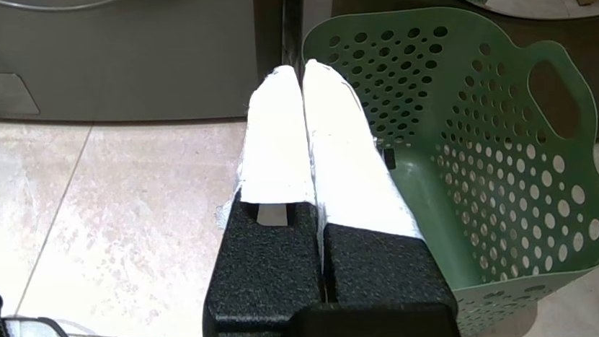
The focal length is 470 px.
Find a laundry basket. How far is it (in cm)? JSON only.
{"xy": [491, 139], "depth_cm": 66.7}
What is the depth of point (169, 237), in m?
0.803
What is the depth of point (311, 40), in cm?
65.9
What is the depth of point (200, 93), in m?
0.893
